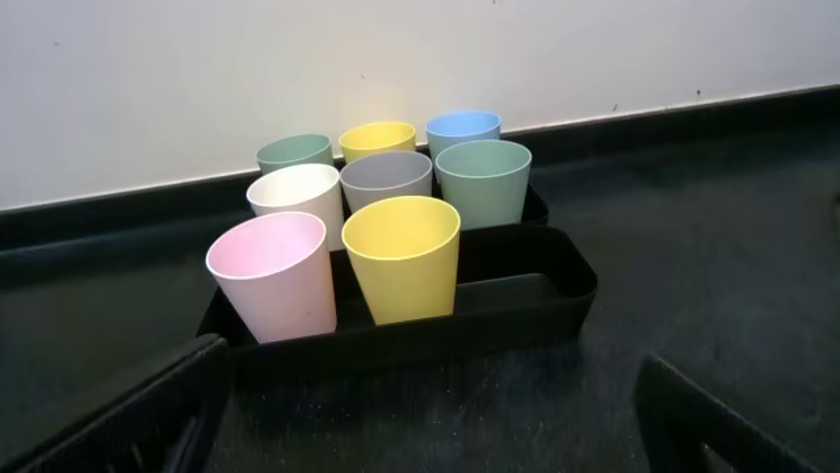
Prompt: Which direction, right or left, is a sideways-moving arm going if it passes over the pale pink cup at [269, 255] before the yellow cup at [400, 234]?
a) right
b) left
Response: a) right

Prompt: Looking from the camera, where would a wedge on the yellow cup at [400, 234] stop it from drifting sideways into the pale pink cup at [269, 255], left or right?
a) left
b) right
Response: a) left

